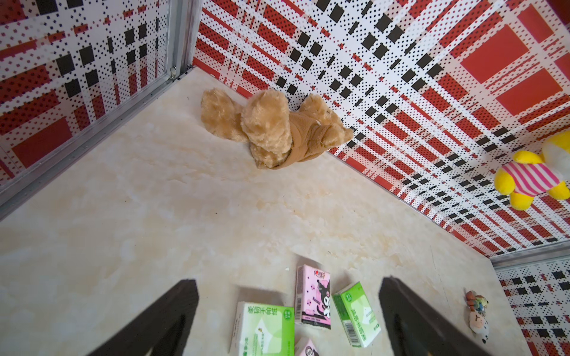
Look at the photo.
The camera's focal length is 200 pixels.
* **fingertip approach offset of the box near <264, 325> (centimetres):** 8
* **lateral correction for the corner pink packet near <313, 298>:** right
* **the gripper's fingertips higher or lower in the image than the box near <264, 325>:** higher
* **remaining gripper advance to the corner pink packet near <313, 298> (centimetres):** 12
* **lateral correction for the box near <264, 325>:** left
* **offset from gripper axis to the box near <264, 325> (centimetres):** 3 to the left / 18 down
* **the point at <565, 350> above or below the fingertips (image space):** below
